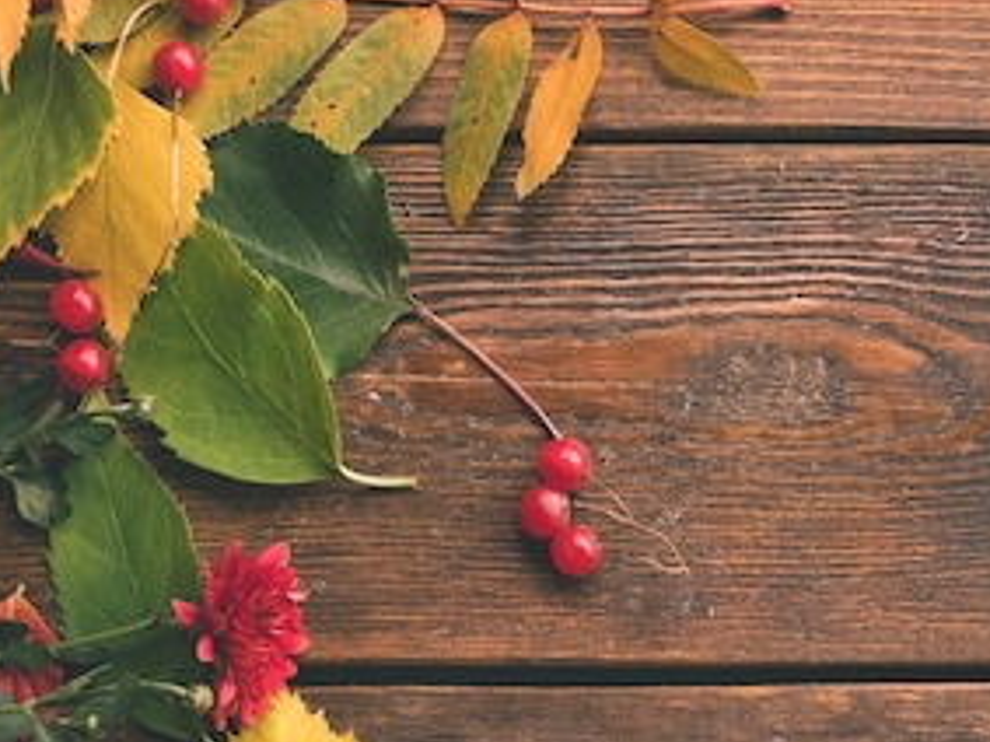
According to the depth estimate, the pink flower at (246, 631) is 25.8 inches from the camera.
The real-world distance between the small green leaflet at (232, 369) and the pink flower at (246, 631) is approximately 2.0 inches.
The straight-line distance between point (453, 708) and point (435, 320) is 2.9 inches.
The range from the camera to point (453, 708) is 27.0 inches.
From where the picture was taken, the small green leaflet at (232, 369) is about 26.4 inches away.
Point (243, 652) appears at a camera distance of 25.9 inches.
